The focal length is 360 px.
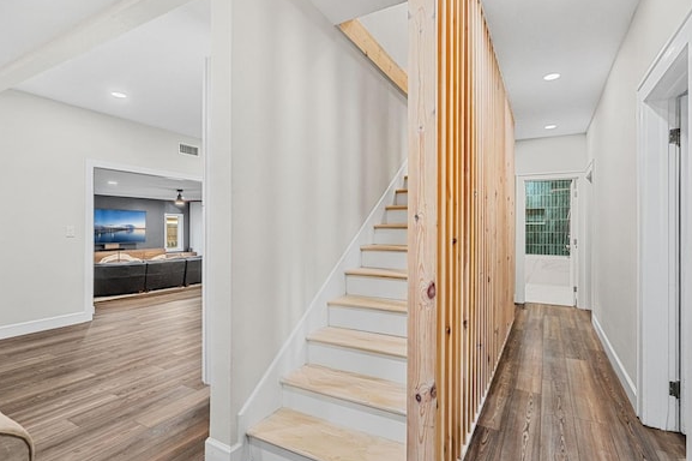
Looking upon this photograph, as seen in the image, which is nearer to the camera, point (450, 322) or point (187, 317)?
point (450, 322)

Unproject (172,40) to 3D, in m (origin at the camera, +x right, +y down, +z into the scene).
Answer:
(-1.40, -1.54, 2.94)

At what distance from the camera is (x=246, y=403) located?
6.01 feet

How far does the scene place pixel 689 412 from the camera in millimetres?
1377

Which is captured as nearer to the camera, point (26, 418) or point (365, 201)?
point (26, 418)

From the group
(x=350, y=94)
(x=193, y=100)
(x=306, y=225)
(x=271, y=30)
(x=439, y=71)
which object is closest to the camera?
(x=439, y=71)

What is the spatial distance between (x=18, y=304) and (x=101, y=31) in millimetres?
3204

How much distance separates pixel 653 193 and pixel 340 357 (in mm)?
2115

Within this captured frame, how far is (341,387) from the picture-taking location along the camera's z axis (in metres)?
1.95

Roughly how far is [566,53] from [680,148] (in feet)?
4.64

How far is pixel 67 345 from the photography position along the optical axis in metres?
3.62

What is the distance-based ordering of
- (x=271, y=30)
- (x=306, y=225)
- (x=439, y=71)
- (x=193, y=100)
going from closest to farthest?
(x=439, y=71) < (x=271, y=30) < (x=306, y=225) < (x=193, y=100)

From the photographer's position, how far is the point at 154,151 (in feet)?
17.4

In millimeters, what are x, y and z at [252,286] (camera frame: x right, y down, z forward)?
(-485, 292, 1880)

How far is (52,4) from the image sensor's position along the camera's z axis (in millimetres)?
2411

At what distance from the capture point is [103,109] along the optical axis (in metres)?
4.55

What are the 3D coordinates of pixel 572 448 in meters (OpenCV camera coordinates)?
(1.21, 1.16, 1.85)

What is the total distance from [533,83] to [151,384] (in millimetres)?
4348

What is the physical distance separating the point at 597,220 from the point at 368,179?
284 cm

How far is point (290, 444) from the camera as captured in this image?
168cm

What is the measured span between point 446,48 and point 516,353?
2.91 m

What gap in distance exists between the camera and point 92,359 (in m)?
3.22

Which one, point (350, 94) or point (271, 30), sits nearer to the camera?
point (271, 30)
